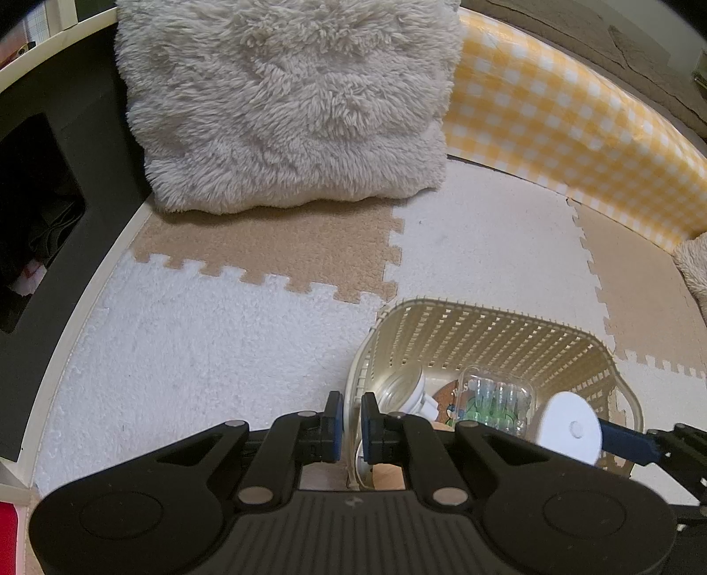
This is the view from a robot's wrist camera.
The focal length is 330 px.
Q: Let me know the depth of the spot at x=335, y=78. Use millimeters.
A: about 228 mm
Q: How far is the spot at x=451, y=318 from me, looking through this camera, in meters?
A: about 0.206 m
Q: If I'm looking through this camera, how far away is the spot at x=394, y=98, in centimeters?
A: about 25.5 cm
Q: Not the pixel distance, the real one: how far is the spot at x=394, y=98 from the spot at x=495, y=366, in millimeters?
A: about 255 mm
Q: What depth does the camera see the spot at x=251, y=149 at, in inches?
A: about 10.5 in
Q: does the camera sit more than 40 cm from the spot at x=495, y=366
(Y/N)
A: N
